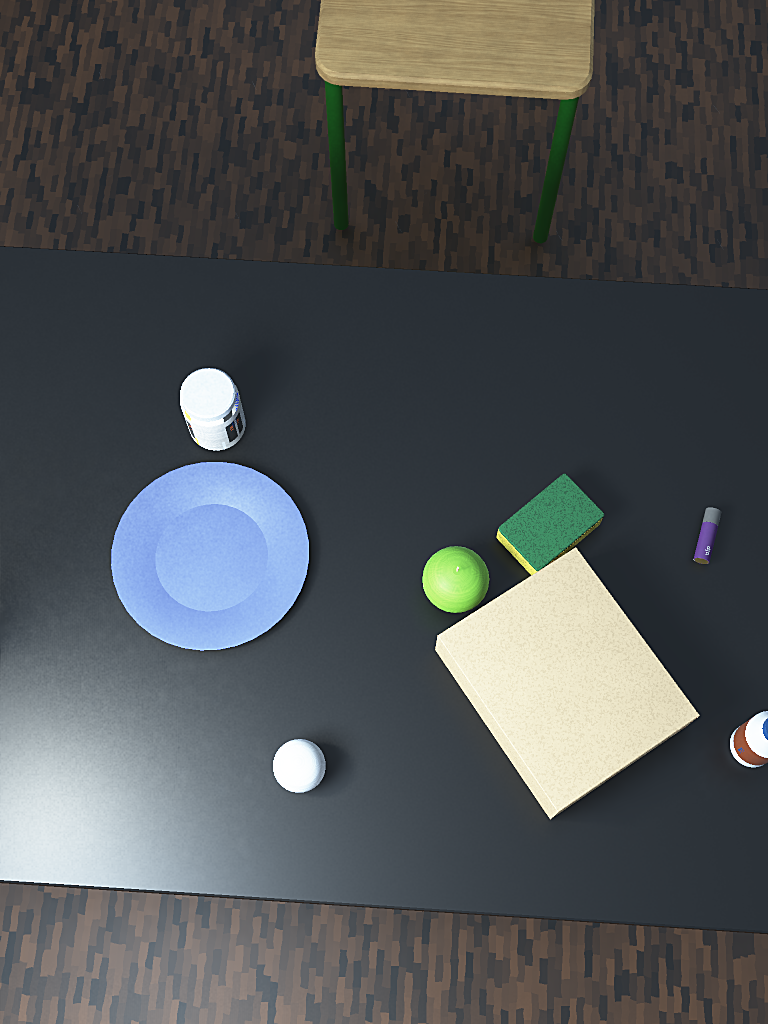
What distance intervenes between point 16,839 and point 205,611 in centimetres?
31.9

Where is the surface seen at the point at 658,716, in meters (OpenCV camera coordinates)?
(0.292, 0.218, 1.377)

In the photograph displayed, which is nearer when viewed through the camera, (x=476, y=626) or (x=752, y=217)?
(x=476, y=626)

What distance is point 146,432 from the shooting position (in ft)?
5.116

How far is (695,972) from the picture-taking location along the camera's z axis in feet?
6.624

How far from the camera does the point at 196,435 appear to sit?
1518 millimetres

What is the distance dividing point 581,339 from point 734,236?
1007 millimetres

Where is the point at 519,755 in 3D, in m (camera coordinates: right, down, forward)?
(0.143, 0.257, 1.364)

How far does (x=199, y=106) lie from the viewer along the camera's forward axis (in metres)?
2.560

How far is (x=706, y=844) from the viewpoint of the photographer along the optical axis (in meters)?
1.398

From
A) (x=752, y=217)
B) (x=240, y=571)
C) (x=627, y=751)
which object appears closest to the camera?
(x=627, y=751)

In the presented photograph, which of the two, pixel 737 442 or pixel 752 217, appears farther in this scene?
pixel 752 217

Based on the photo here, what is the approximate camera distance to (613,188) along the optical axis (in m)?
2.497

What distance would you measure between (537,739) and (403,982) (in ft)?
2.696

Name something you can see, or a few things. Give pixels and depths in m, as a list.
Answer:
- jar (212,409): 1.463 m
- plate (210,556): 1.503 m

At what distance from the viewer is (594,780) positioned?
1.354 m

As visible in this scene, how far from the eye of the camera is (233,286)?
5.335ft

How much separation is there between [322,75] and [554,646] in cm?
109.6
